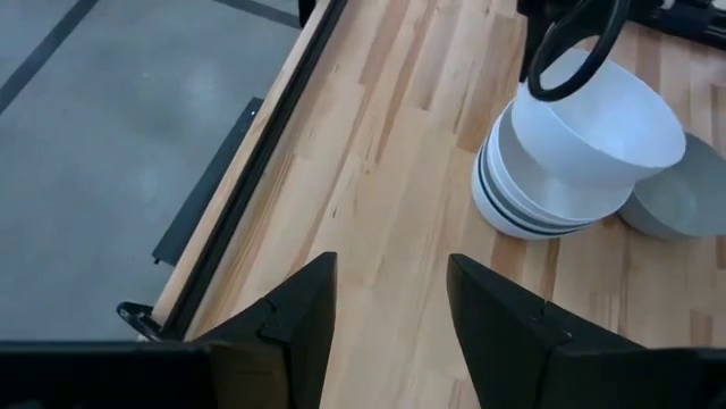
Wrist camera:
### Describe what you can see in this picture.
A stack of bowls and a grey bowl sit on a striped wooden tabletop, with black gripper fingers at the bottom and other black equipment at the top right.

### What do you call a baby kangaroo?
A joey.

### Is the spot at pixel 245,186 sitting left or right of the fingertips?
left

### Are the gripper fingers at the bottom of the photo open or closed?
The gripper fingers are open.

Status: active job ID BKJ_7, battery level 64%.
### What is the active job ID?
The active job ID is BKJ_7.

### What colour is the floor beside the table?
The floor is grey.

